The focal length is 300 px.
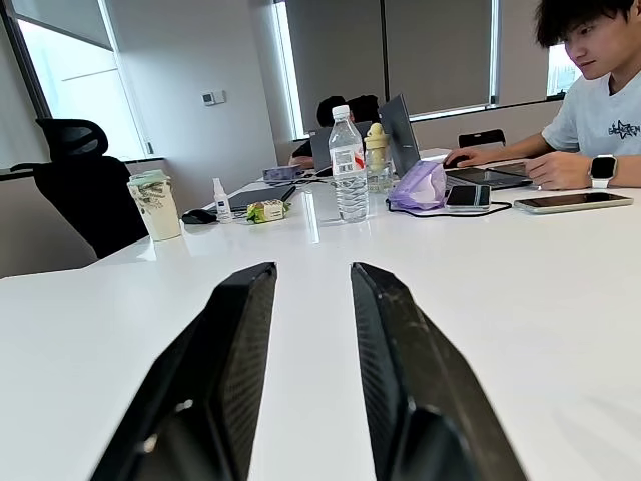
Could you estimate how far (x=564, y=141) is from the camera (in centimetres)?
99.6

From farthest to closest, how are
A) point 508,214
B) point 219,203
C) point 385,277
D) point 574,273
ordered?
point 219,203, point 508,214, point 574,273, point 385,277

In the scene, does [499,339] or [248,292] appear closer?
[248,292]

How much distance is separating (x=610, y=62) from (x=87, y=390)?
111.7cm

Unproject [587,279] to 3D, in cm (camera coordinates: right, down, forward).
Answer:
(27.4, 2.3, 31.4)

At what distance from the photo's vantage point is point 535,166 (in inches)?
26.18

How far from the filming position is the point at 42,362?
32.5 cm

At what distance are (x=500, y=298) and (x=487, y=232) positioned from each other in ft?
0.686

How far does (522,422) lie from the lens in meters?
0.180

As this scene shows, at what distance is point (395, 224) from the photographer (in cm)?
60.0

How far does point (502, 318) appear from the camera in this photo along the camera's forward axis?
27.6 centimetres

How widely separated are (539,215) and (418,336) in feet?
1.898

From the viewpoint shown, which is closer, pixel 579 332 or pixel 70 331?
pixel 579 332

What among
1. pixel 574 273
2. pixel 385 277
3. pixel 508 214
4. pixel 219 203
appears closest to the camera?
pixel 385 277

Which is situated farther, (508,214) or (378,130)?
(378,130)

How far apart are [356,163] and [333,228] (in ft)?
0.452

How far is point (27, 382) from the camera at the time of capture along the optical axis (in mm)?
294

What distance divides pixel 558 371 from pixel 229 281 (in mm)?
242

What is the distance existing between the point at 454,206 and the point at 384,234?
17.3 cm

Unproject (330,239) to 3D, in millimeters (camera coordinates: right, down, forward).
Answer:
(13, -32, 574)

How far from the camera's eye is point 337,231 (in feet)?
2.021

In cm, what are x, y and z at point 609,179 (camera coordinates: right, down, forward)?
(57.2, -15.3, 60.2)

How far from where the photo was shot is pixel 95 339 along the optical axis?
0.357 metres
